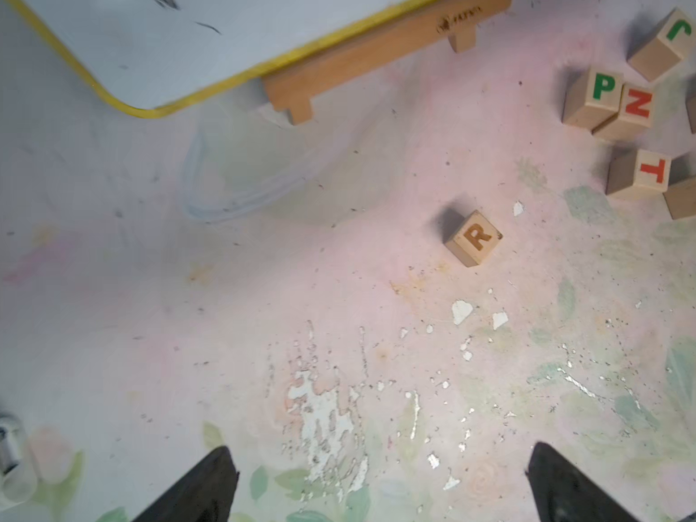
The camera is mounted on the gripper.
Input: Going to the wooden block at pixel [472, 242] after the green letter at pixel [603, 84], would the gripper head left or right?
Output: left
Input: Which direction, right or left in the image, do you nudge the wooden block at pixel [472, 242] to move it farther from the green letter at pixel [603, 84]?
Output: left
